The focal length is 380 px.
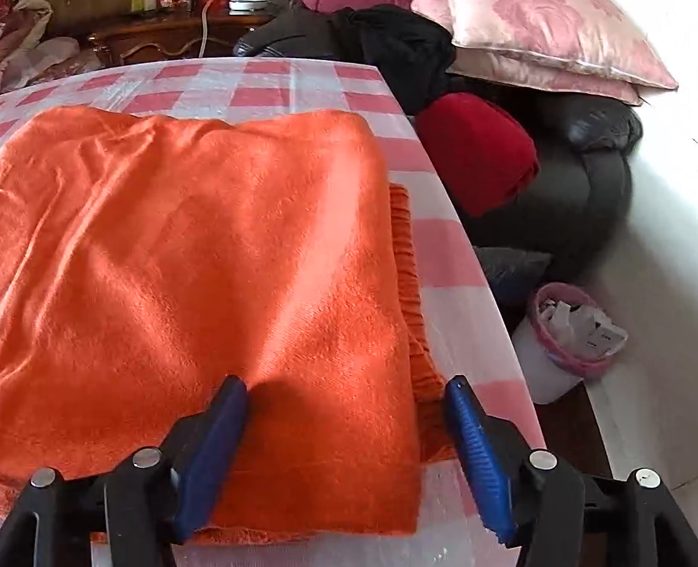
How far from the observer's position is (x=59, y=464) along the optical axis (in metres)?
0.089

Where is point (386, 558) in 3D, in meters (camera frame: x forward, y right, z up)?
(0.106, 0.013, -0.096)

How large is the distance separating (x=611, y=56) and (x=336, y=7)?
0.659m

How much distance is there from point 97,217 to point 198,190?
0.053 meters

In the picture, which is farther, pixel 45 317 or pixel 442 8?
pixel 442 8

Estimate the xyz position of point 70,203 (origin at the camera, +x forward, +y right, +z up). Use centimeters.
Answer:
(15.7, -14.6, 4.4)

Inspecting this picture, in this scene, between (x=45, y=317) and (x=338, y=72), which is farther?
(x=338, y=72)

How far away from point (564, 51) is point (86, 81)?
0.813 metres

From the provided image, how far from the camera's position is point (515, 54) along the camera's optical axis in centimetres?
58.3

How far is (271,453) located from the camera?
0.345ft

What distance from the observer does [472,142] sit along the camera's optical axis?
549 millimetres

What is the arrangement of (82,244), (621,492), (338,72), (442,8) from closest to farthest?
(621,492)
(82,244)
(338,72)
(442,8)

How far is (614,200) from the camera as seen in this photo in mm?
710

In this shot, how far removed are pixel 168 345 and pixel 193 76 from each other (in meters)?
0.372

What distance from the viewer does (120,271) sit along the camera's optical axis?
0.136 metres

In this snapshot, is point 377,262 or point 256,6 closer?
point 377,262

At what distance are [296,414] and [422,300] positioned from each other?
0.311 feet

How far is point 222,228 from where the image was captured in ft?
0.533

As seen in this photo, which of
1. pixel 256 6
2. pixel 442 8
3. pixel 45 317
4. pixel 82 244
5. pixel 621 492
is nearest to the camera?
pixel 621 492

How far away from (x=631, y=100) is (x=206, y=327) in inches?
39.52

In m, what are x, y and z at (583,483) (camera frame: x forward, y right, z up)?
(0.062, 0.051, -0.043)

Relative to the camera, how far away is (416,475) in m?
0.099

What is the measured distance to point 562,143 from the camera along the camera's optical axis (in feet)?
2.312
